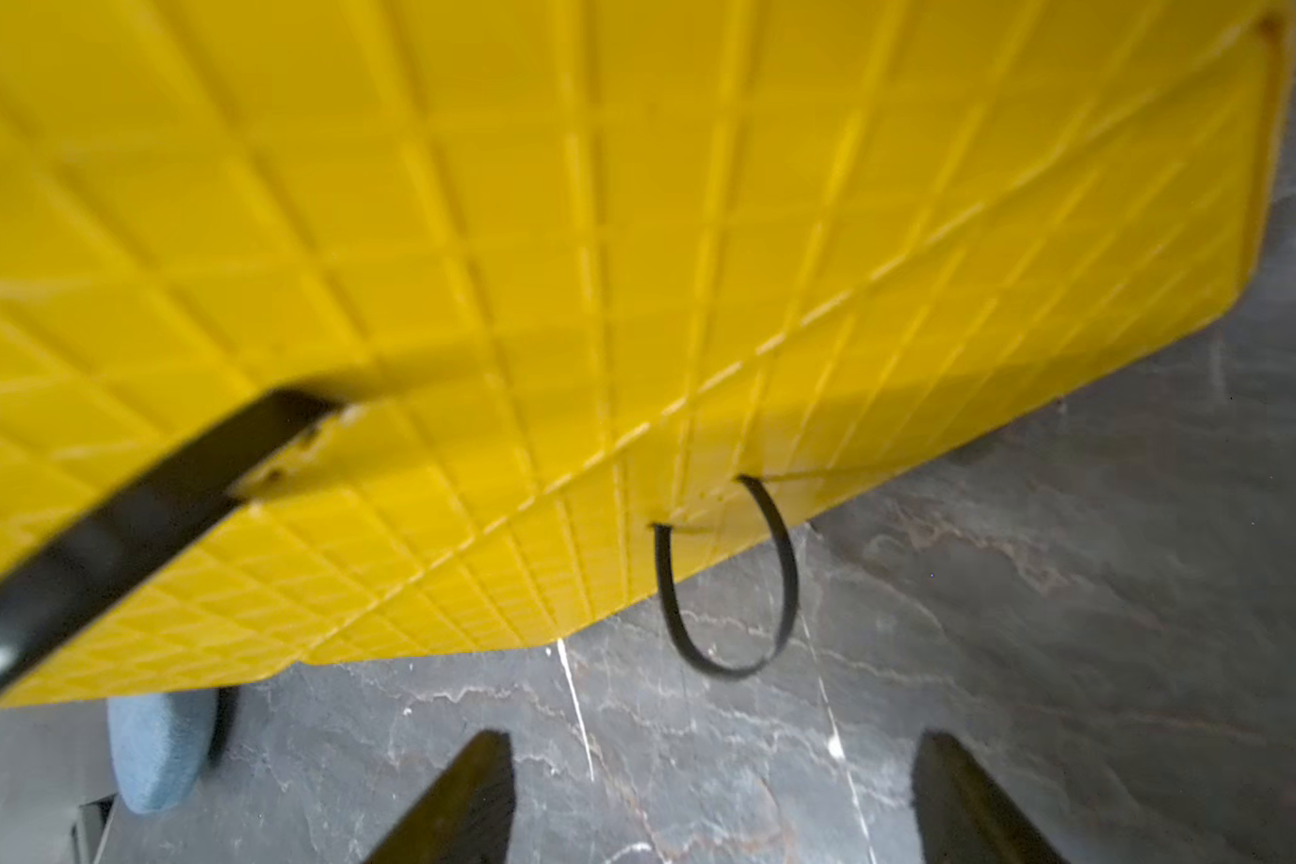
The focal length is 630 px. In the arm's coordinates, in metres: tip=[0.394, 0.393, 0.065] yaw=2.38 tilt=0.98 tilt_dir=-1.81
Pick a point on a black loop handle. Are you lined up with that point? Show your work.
Black loop handle: at (724, 585)
Spot straight below the gripper: (867, 726)
Error right in the image: about -0.036 m
Error up in the image: about 0.028 m
Image right, in the arm's axes = (cos(yaw), sin(yaw)) = (cos(2.38), sin(2.38)) = (-0.724, 0.690)
Image up, in the arm's axes = (-sin(yaw), cos(yaw)) = (-0.690, -0.724)
Move = error right * image right + error up * image up = -0.036 * (-0.724, 0.690) + 0.028 * (-0.690, -0.724) = (0.007, -0.045) m
Target = tip + move = (0.394, 0.393) + (0.007, -0.045) = (0.401, 0.348) m
Distance to move = sqrt(0.007^2 + (-0.045)^2) = 0.046 m
Lined up (within 0.02 m)? 0.046 >= 0.02, so no
